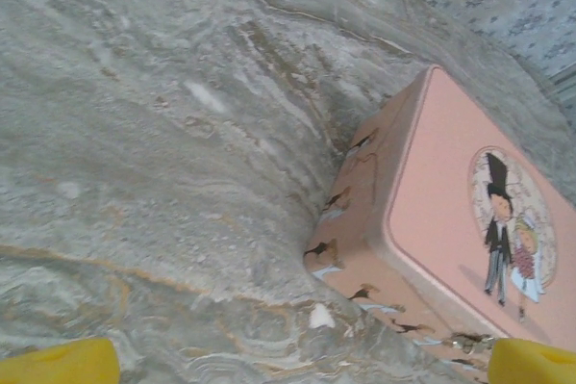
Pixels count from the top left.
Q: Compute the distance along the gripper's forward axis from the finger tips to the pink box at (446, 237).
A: approximately 14.1 centimetres
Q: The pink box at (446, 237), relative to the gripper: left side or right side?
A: right
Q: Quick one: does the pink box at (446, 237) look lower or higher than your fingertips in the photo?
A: higher
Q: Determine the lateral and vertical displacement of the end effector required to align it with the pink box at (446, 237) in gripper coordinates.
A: right by 9.1 centimetres, down by 4.1 centimetres
